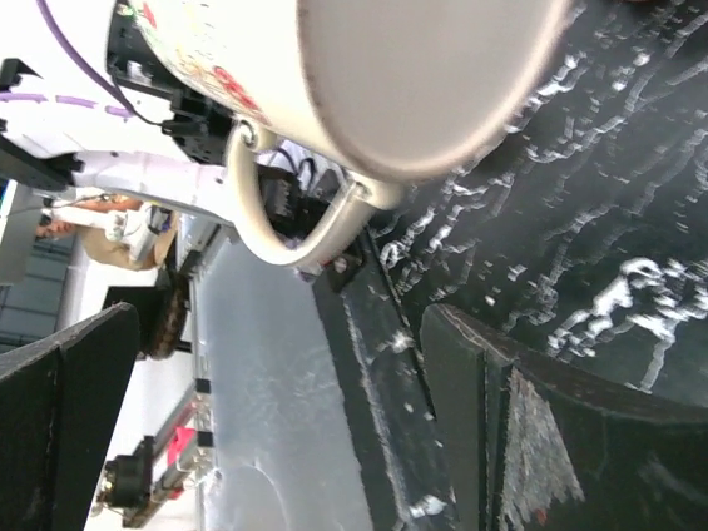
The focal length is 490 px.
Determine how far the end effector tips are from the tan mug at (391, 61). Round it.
Around 3in, I'd say.
